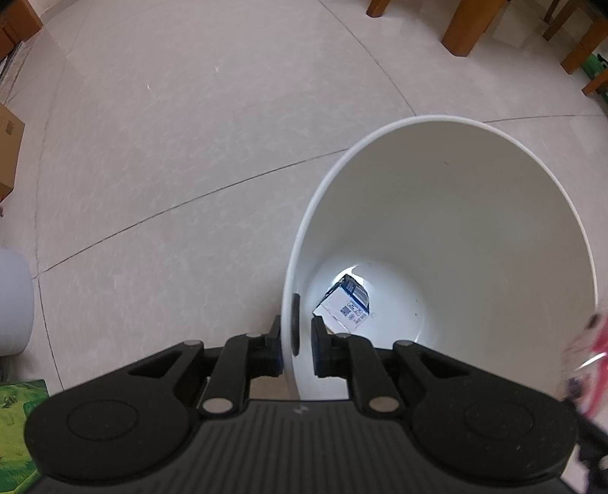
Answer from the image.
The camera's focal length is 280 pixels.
(1) If you stretched a string from the point at [404, 241] straight to the point at [494, 87], how long would it be? Answer in cm. Tell me briefly.
Solution: It's about 66 centimetres.
(2) How far does the camera sit from the point at [490, 138]? Answer in cm. Tell me briefly.
Solution: 14 centimetres.
(3) Would you say the point at [494, 87] lies more than 30 centimetres from where the camera is?
Solution: yes
(4) The point at [160, 152] or the point at [404, 241]: which one is farther away from the camera? Tell me briefly.
Solution: The point at [160, 152] is the more distant one.
(5) So how far away from us is the point at [512, 221] in this picture? Answer in cm. Tell me briefly.
Solution: Approximately 18 centimetres.
(6) Let me know the depth of the point at [216, 310]. Answer in cm. Tell me briefly.
Solution: About 37 centimetres from the camera.
